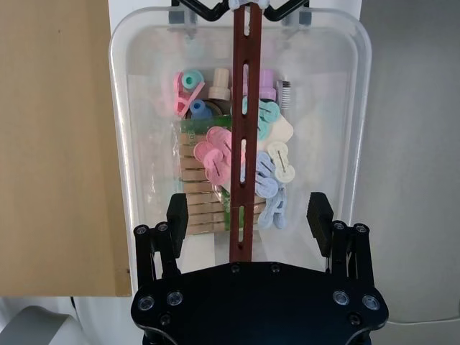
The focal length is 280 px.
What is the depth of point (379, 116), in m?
1.024
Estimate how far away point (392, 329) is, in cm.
127.8
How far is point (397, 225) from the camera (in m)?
1.154
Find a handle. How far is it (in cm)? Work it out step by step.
Location: (244, 129)
Opposite edges: (231, 133), (256, 133)
Span in the image = 256 - 231 = 25 px
True span: about 1.8 cm
Distance = focal length * true span / span in the image = 280 * 1.8 / 25 = 20.2 cm
